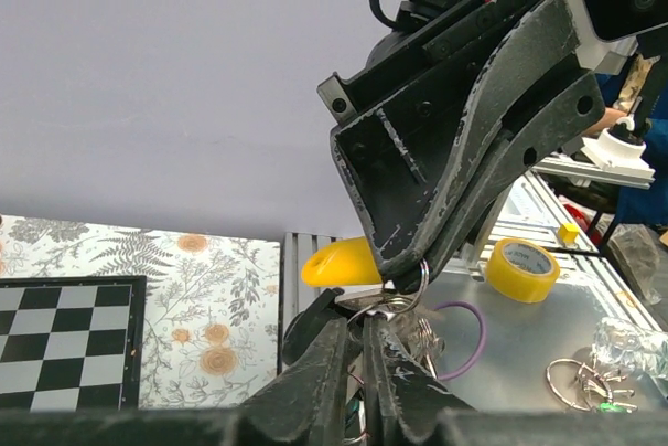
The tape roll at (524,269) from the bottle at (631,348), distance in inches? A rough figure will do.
about 7in
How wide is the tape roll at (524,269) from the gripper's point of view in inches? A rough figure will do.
about 4in
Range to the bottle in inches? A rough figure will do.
about 25in
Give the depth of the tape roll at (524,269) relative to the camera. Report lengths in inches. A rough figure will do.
about 29in
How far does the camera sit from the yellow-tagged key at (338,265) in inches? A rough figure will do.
about 6in
